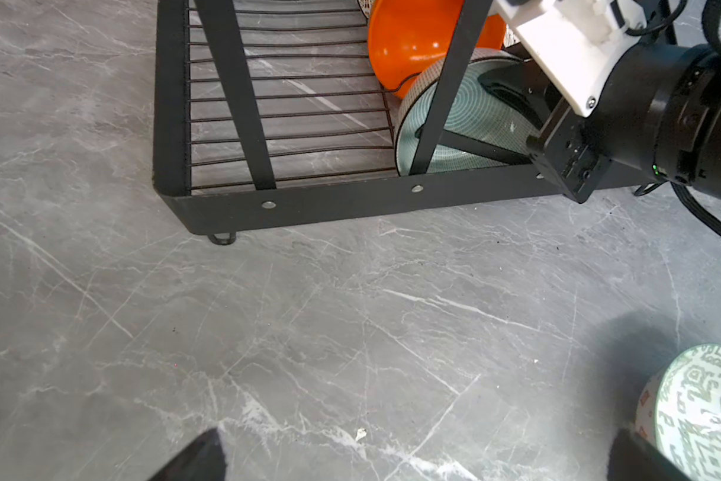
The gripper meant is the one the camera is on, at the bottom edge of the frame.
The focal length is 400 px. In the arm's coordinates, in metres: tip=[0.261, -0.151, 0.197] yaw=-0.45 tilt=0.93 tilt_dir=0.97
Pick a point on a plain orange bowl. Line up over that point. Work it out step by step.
Plain orange bowl: pixel (416, 4)
Spot straight below the gripper: (357, 439)
Error right in the picture ≈ 0.023 m
Error up in the picture ≈ 0.283 m
Picture right, in the arm's axes = (cos(yaw), sin(yaw)) = (cos(-0.45), sin(-0.45)) = (0.900, -0.435)
Picture up, in the arm's axes = (-sin(yaw), cos(yaw)) = (0.435, 0.900)
Move = error right · picture right + error up · picture up = 0.023 · (0.900, -0.435) + 0.283 · (0.435, 0.900) = (0.144, 0.245) m
Goal = tip + move = (0.261, -0.151) + (0.144, 0.245) = (0.405, 0.094) m
Length of the move = √(0.144² + 0.245²) = 0.284 m
Lined up to begin with (within 0.02 m)? 0.284 ≥ 0.02, so no
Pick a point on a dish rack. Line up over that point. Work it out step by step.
Dish rack: pixel (286, 29)
Spot straight below the gripper: (357, 439)
Error right in the picture ≈ -0.086 m
Error up in the picture ≈ 0.320 m
Picture right, in the arm's axes = (cos(yaw), sin(yaw)) = (cos(-0.45), sin(-0.45)) = (0.900, -0.435)
Picture up, in the arm's axes = (-sin(yaw), cos(yaw)) = (0.435, 0.900)
Move = error right · picture right + error up · picture up = -0.086 · (0.900, -0.435) + 0.320 · (0.435, 0.900) = (0.062, 0.325) m
Goal = tip + move = (0.261, -0.151) + (0.062, 0.325) = (0.323, 0.174) m
Length of the move = √(0.062² + 0.325²) = 0.331 m
Lined up to begin with (within 0.02 m)? 0.331 ≥ 0.02, so no
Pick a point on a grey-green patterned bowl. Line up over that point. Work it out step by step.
Grey-green patterned bowl: pixel (720, 419)
Spot straight below the gripper: (357, 439)
Error right in the picture ≈ 0.265 m
Error up in the picture ≈ 0.009 m
Picture right, in the arm's axes = (cos(yaw), sin(yaw)) = (cos(-0.45), sin(-0.45)) = (0.900, -0.435)
Picture up, in the arm's axes = (-sin(yaw), cos(yaw)) = (0.435, 0.900)
Move = error right · picture right + error up · picture up = 0.265 · (0.900, -0.435) + 0.009 · (0.435, 0.900) = (0.242, -0.107) m
Goal = tip + move = (0.261, -0.151) + (0.242, -0.107) = (0.503, -0.258) m
Length of the move = √(0.242² + (-0.107)²) = 0.265 m
Lined up to begin with (within 0.02 m)? 0.265 ≥ 0.02, so no
